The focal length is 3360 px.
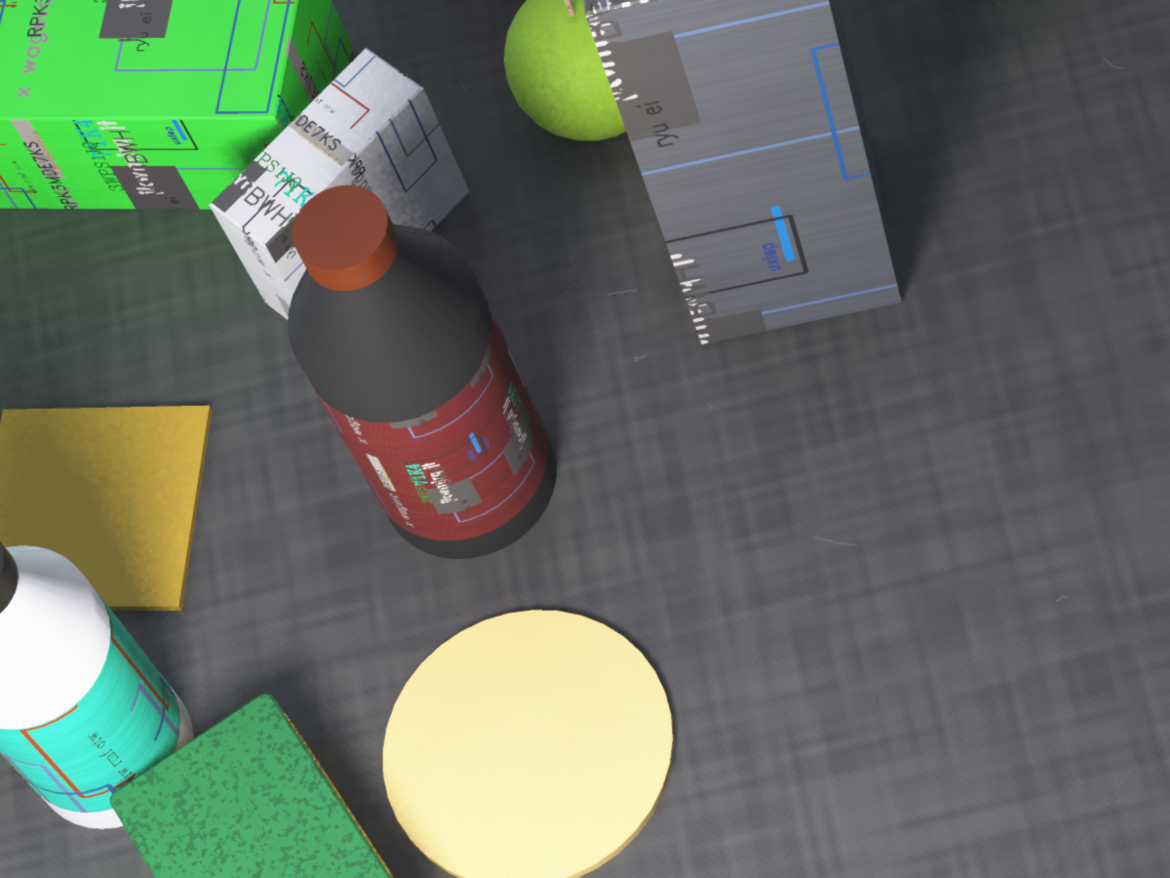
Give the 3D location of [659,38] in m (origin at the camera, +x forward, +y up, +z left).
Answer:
(1.016, 0.121, -0.023)

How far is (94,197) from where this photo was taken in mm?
1250

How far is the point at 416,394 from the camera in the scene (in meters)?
1.058

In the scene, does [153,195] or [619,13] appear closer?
[619,13]

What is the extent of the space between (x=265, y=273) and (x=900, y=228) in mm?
224

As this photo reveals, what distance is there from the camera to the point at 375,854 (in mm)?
1075

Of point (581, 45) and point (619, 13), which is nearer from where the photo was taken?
point (619, 13)

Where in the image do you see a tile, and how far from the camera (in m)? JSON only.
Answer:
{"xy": [107, 495], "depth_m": 1.195}

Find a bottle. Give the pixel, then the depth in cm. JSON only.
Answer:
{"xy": [417, 378], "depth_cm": 105.3}

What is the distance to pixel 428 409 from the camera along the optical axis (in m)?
1.067

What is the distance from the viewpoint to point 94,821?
1134mm

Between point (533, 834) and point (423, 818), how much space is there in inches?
1.51

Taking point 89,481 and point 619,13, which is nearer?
point 619,13

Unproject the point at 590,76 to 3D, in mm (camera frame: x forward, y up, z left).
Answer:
(1183, 127, -2)

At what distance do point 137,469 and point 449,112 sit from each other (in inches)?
7.00

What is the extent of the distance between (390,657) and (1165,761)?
26.4cm

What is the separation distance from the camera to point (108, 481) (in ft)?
3.929

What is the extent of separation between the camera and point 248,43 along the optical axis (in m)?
1.200

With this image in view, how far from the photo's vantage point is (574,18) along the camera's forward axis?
118.5 cm
